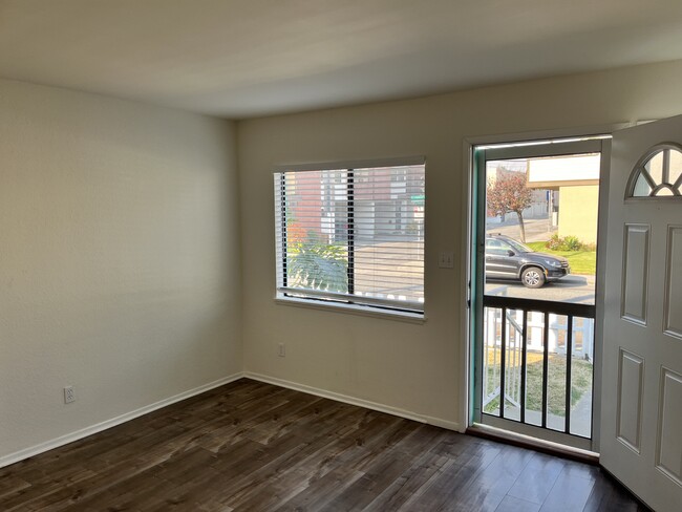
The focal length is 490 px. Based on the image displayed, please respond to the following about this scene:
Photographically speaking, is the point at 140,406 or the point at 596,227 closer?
the point at 596,227

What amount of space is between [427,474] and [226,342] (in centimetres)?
232

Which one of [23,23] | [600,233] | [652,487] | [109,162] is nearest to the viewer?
[23,23]

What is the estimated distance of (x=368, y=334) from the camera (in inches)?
155

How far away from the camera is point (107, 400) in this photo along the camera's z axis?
362 cm

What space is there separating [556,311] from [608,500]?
1.11m

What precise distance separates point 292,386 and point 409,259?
5.41 feet

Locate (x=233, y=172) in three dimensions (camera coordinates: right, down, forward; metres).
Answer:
(-0.99, -0.77, 4.54)

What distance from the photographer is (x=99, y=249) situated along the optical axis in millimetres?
3504

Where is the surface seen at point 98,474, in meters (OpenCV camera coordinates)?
(-1.46, 1.31, 2.96)

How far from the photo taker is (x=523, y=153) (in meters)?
3.20

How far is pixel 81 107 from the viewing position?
132 inches

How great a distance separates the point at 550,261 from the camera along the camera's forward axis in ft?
10.5

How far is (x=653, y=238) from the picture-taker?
8.29 feet

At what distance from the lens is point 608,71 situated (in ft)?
9.36

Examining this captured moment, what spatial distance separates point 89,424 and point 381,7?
10.9 feet

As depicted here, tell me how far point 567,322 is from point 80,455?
3.27m

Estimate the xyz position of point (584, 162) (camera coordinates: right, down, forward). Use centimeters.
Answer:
(150, -58, 304)

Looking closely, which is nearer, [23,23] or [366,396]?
[23,23]

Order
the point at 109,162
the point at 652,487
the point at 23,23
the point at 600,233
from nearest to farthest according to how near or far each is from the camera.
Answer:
1. the point at 23,23
2. the point at 652,487
3. the point at 600,233
4. the point at 109,162

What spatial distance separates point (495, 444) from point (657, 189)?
189cm

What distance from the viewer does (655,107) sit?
275 centimetres
